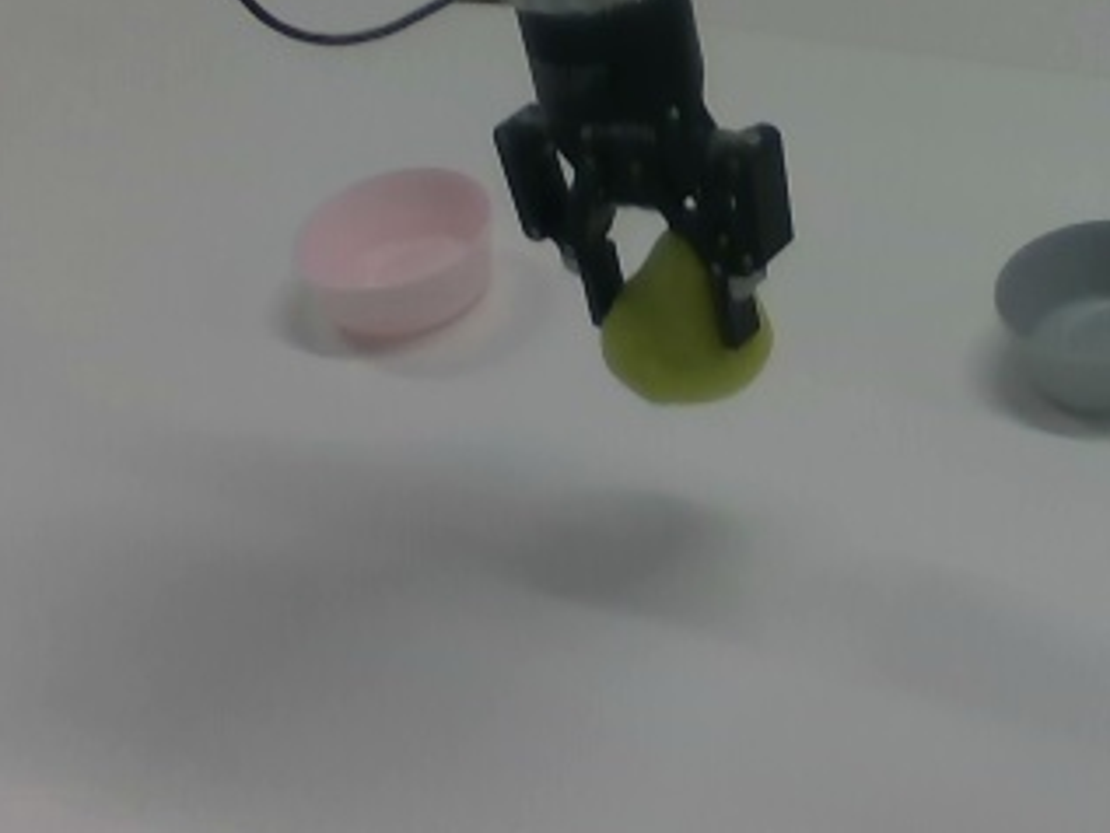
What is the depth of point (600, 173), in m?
0.939
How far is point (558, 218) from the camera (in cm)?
98.1
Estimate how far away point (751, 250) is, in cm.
91.5
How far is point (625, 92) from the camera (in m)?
0.890
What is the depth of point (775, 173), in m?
0.915
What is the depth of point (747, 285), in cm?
94.5
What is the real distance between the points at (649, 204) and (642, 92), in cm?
6.6
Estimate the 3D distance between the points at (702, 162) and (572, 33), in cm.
9.1
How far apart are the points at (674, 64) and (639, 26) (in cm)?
2.6
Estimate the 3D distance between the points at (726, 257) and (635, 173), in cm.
5.4
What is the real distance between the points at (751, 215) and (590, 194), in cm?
8.2
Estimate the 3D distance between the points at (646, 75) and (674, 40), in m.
0.020
